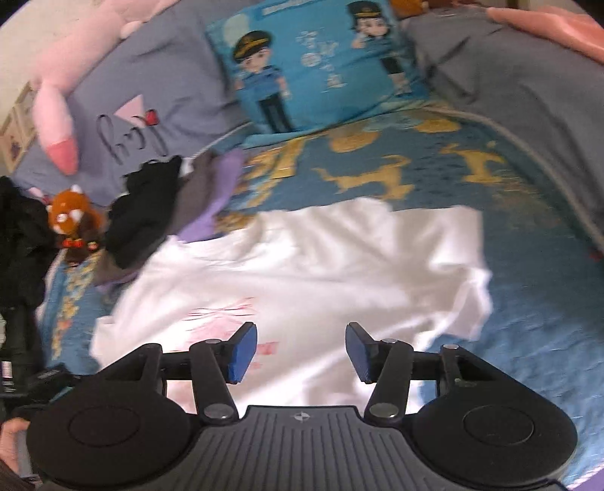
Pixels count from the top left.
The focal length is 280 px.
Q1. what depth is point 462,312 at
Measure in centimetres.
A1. approx. 18.6 centimetres

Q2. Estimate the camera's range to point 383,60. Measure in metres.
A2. approx. 0.429 metres

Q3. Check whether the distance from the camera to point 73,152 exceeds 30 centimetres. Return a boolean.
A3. true

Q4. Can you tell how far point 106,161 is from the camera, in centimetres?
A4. approx. 65.5 centimetres

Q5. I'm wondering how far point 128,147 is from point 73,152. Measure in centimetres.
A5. approx. 18.4 centimetres

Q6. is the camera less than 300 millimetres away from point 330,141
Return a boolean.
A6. false

